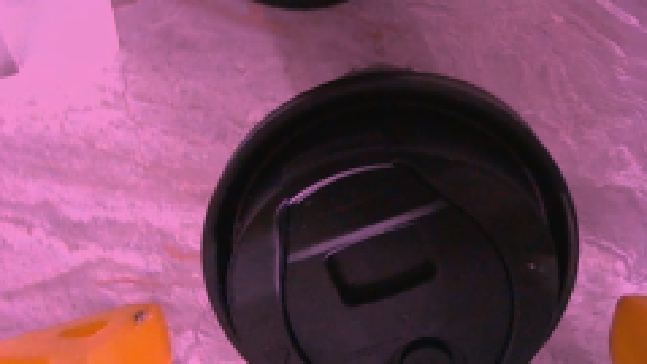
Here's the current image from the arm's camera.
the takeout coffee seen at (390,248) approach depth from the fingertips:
0.8 inches
